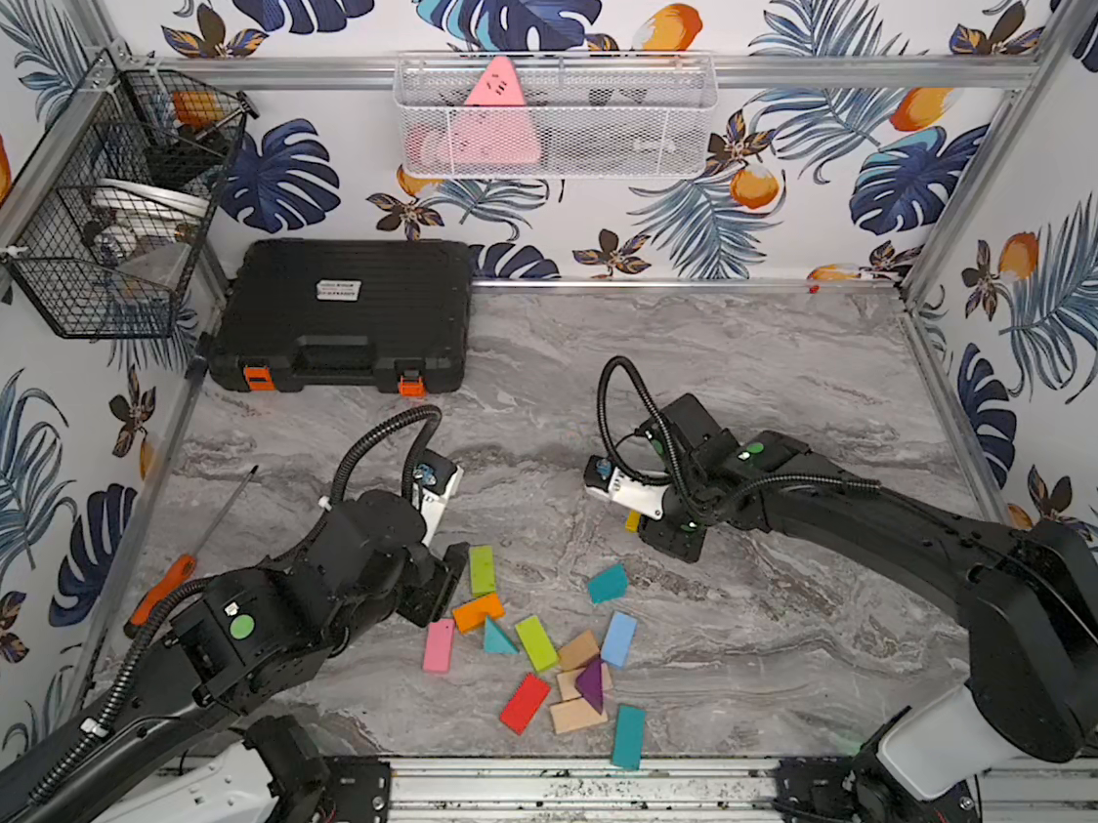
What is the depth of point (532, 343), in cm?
116.6
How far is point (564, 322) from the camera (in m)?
1.20
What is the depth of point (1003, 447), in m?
1.04
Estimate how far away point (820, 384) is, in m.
1.11
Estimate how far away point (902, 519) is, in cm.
52.9
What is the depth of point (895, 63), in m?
0.96
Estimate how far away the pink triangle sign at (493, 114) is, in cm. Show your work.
Physical size ~ 11.9 cm
Opposite edges: (493, 65), (493, 164)
Apparent size = 164 - 65 = 99 px
Focal length ~ 730 px
Distance = focal length * physical size / apparent size = 730 * 11.9 / 99 = 87.7 cm
